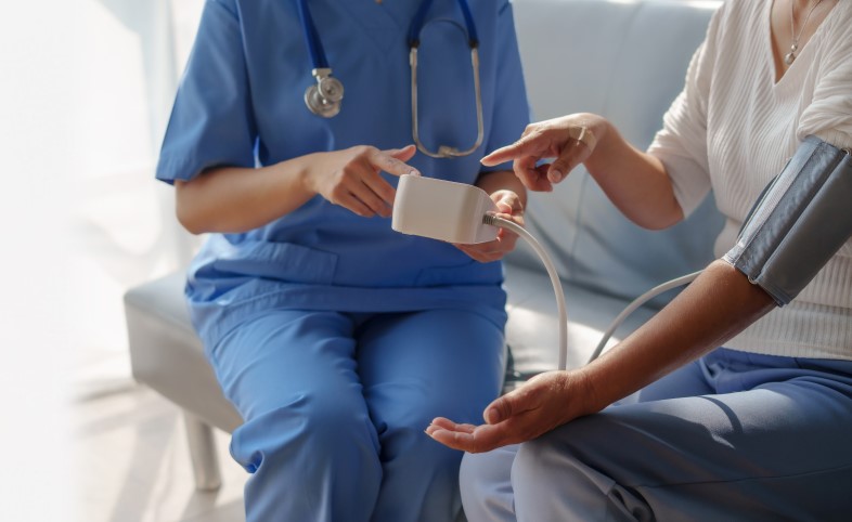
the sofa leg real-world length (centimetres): 14
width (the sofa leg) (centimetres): 5
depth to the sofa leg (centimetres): 268
